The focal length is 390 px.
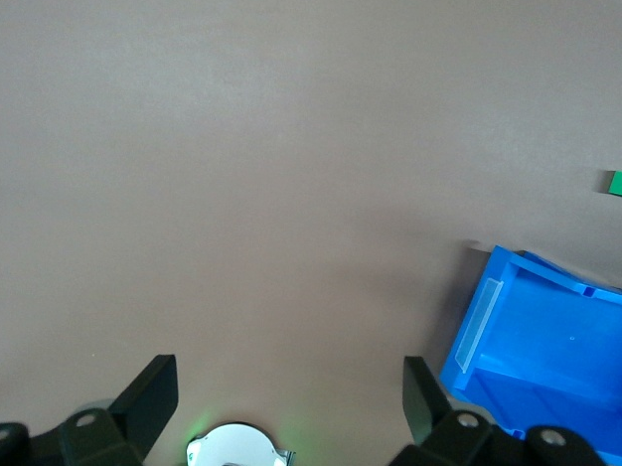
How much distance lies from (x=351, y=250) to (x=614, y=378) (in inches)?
20.21

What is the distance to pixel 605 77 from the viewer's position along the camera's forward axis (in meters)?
0.56

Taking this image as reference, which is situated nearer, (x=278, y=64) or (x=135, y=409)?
(x=135, y=409)

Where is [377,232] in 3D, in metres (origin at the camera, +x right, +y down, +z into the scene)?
(0.107, -0.002, 0.622)

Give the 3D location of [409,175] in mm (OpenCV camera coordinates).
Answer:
(154, -90, 600)

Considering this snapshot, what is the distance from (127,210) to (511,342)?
2.235 feet

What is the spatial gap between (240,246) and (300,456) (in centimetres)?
42.3

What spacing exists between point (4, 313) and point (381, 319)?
2.179 feet

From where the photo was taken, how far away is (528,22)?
1.783 feet

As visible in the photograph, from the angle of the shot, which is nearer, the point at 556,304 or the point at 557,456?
the point at 557,456

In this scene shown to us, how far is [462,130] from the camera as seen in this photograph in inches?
22.88

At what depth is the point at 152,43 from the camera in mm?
573

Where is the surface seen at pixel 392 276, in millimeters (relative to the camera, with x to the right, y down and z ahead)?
(136, 73, 638)

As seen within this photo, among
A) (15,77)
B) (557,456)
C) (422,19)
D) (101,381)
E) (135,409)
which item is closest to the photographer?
(557,456)

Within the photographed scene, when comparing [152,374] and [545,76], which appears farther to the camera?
[545,76]

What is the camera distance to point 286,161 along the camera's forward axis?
1.978ft

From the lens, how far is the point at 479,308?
1.977 feet

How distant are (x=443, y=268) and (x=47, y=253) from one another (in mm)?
668

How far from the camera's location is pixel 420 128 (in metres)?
0.58

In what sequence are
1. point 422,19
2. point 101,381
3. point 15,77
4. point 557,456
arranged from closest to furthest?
point 557,456, point 422,19, point 15,77, point 101,381

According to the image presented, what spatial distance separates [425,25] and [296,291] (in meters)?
0.45

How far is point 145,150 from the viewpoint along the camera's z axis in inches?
23.95

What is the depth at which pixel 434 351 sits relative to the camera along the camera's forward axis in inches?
26.18
